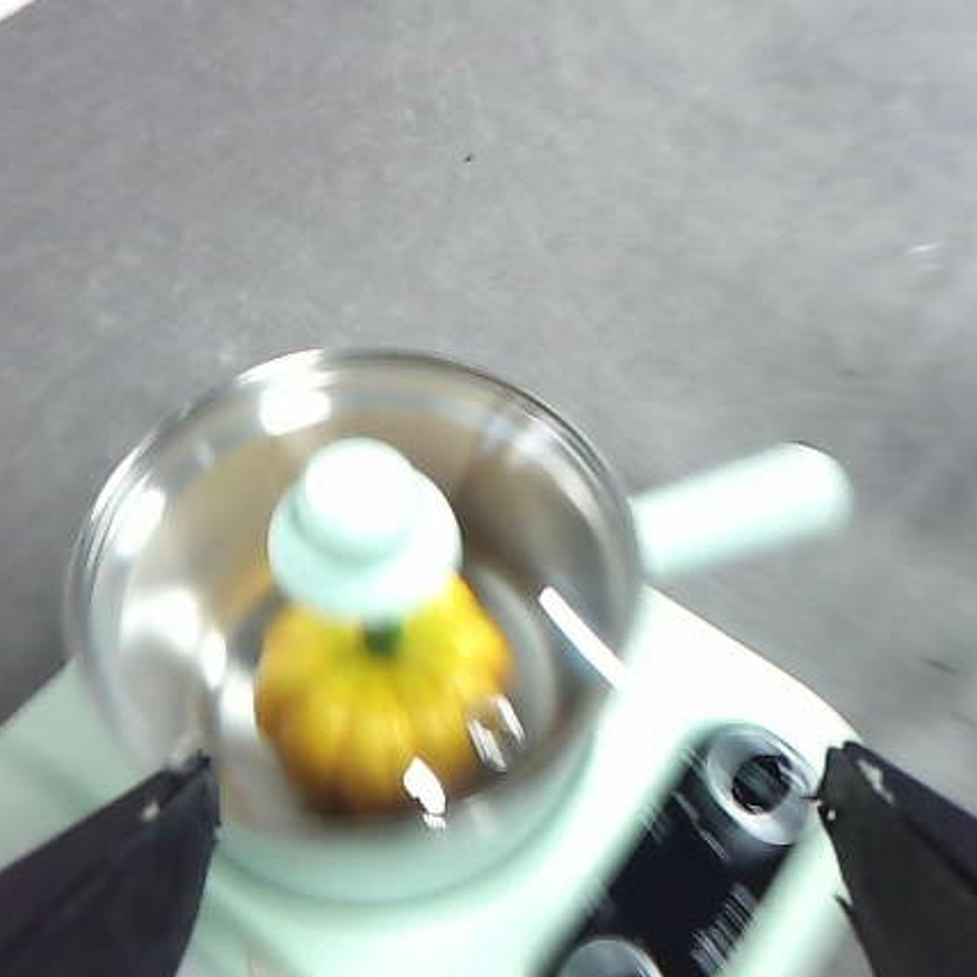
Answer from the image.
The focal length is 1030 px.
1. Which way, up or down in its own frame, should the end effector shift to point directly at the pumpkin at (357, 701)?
Down.
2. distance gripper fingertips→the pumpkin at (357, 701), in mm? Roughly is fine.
Approx. 160 mm.
